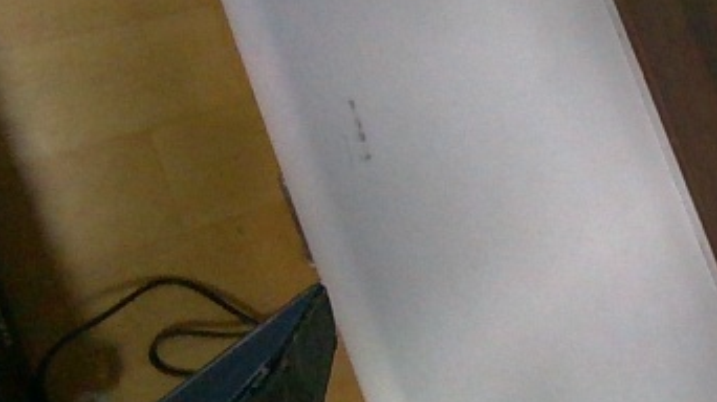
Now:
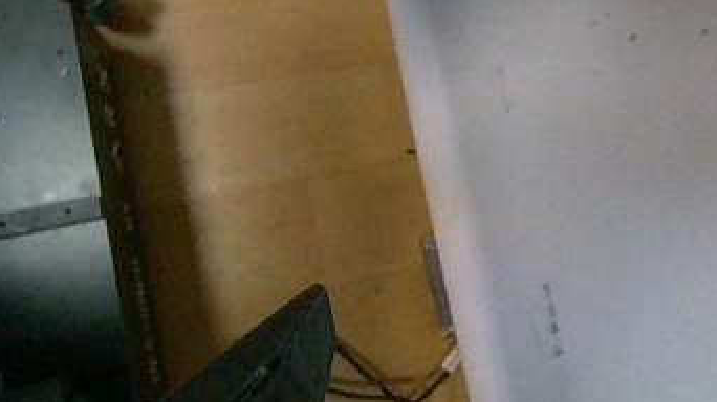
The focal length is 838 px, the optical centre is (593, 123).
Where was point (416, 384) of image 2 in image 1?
hidden
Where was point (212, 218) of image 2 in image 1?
[50, 179]
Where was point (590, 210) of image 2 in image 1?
[383, 36]
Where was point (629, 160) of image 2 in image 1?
out of view
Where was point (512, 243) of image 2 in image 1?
[315, 68]
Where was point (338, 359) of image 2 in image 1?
[205, 303]
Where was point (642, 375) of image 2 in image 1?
[443, 171]
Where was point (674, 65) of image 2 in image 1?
out of view
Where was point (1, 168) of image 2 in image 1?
out of view
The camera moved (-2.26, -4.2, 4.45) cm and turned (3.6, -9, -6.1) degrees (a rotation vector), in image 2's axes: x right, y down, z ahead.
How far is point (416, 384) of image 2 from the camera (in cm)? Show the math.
Match in image 1: hidden, so can't triangulate
Depth by eye ≈ 95.8 cm
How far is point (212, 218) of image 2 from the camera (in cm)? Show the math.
Match in image 1: (50, 179)
Lens distortion: too large to triangulate
Depth by eye ≈ 93.0 cm
